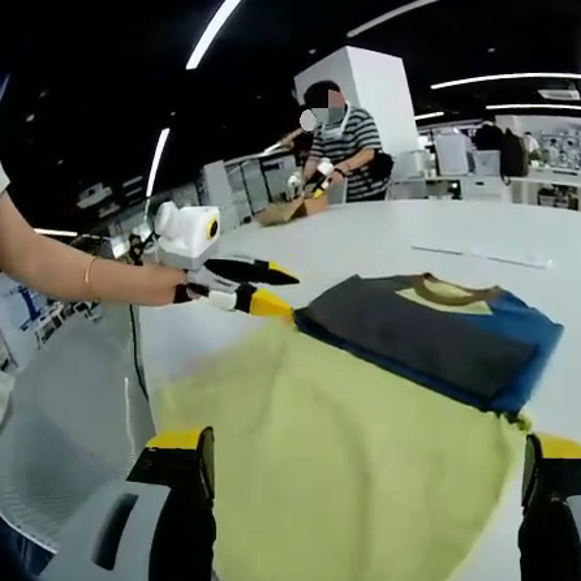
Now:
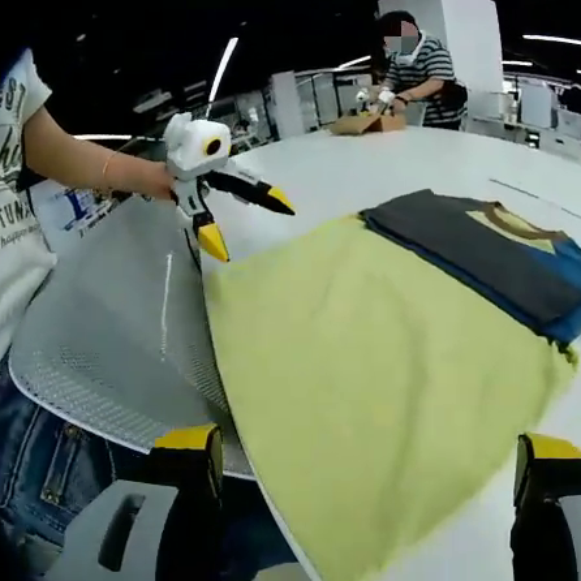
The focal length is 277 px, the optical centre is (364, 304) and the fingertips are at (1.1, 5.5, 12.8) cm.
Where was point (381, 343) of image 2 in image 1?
[323, 457]
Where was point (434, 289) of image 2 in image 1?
[371, 390]
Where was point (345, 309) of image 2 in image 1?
[285, 425]
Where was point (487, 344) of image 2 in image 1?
[431, 436]
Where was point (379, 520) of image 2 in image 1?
out of view
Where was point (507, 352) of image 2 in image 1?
[453, 439]
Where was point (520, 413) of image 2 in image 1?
[477, 495]
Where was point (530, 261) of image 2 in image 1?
[467, 330]
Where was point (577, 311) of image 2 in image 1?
[524, 372]
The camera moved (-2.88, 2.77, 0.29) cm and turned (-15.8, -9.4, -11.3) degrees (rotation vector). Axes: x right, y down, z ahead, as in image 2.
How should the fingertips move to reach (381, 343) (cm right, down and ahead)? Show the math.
In image 1: (323, 457)
Lens distortion: too large to triangulate
Depth ~ 22.0 cm
Right of the camera = (x - centre x) * depth / focal length = (381 - 364) * 22.0 / 277 = 1.4 cm
Down from the camera = (y - centre y) * depth / focal length = (343 - 304) * 22.0 / 277 = 3.1 cm
Offset = (right, down, depth) - fingertips = (1.4, 3.1, 22.0) - (1.1, 5.5, 12.8) = (0.3, -2.4, 9.2) cm
If I closed now, would that point be between the fingertips? no
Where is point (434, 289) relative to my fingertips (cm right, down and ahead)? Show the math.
In image 1: (371, 390)
Lens distortion: too large to triangulate
Depth ~ 26.7 cm
Right of the camera ~ 6.9 cm
Down from the camera ~ -1.5 cm
Offset = (right, down, depth) - fingertips = (6.9, -1.5, 26.7) - (1.1, 5.5, 12.8) = (5.8, -7.0, 13.9) cm
If I closed now, would that point be between the fingertips? no
